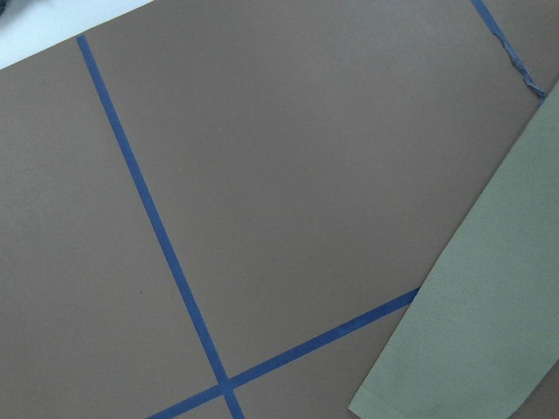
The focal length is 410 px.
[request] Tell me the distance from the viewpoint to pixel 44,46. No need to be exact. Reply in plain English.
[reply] Its depth is about 462 mm.
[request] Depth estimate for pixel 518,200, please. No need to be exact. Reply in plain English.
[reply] Looks like 392 mm.
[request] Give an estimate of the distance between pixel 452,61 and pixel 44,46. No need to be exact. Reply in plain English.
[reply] My estimate is 451 mm.
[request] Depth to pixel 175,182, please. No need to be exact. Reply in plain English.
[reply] It's about 410 mm away.
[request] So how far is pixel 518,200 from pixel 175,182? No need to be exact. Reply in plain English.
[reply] My estimate is 337 mm.
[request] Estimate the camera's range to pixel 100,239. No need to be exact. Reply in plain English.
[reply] I'd say 403 mm.
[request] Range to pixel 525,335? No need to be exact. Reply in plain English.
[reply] Approximately 371 mm.
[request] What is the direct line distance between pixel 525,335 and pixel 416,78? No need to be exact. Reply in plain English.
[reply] Roughly 269 mm.
